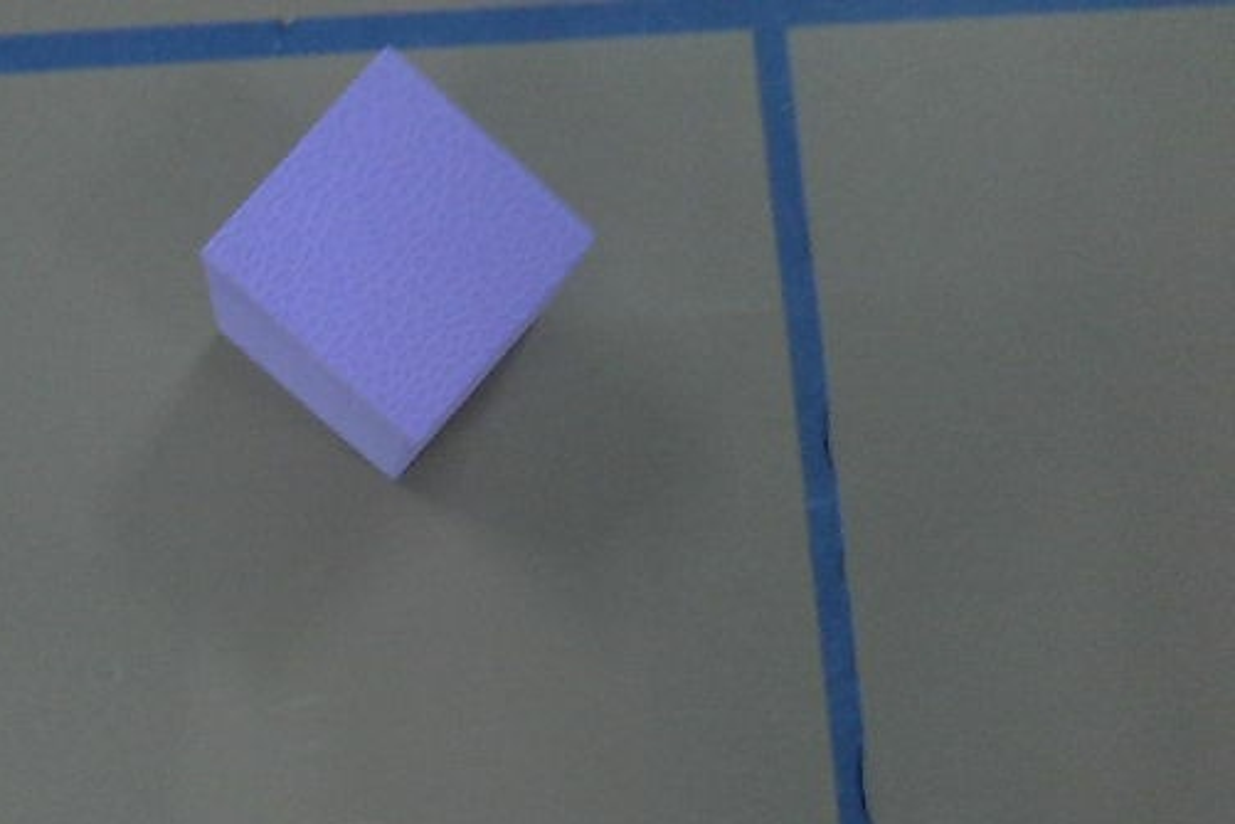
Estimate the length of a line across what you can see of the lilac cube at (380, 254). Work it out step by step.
Real size ≈ 5.9 cm
Edge pixels: (279, 165), (499, 359)
Size in the image = sqrt((499 - 279)^2 + (359 - 165)^2) = 293 px
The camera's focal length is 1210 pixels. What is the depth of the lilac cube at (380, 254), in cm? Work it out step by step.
Distance = focal length * real size / size in the image = 1210 * 5.9 / 293 = 24.4 cm
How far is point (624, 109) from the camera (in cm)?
31.2
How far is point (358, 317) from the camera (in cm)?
24.3
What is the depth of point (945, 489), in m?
0.319
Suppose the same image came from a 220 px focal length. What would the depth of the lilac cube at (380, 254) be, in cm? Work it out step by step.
Distance = focal length * real size / size in the image = 220 * 5.9 / 293 = 4.4 cm
